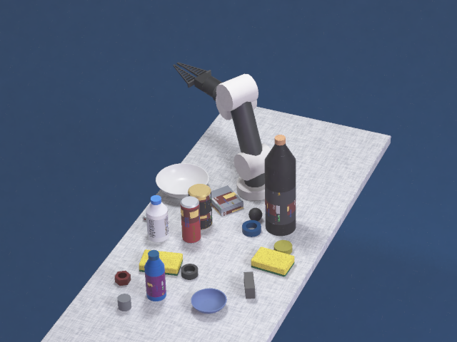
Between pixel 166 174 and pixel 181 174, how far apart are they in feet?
0.154

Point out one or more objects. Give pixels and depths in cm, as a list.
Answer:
- nut (122, 278): 405.2 cm
- can (191, 219): 411.3 cm

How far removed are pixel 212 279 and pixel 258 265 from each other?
13.5 cm

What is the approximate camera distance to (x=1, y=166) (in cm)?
572.5

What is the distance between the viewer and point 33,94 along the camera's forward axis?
6.139m

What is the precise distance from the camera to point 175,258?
4.074 m

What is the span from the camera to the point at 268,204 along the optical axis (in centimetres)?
414.2

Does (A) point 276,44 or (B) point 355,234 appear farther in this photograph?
(A) point 276,44

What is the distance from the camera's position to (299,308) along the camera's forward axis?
16.406 feet

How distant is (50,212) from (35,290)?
44.4 cm

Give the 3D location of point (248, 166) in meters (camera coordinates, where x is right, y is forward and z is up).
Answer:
(0.057, 4.249, 0.013)

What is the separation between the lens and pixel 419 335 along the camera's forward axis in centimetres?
487.5

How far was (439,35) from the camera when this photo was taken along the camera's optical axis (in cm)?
643.7

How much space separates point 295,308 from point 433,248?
590 mm

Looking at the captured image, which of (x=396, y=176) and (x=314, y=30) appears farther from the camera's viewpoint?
(x=314, y=30)

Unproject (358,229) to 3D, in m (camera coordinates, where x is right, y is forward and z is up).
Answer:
(0.471, 5.343, -0.214)

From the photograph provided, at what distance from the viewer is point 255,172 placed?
13.979 feet

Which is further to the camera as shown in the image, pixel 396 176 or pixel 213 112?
pixel 213 112
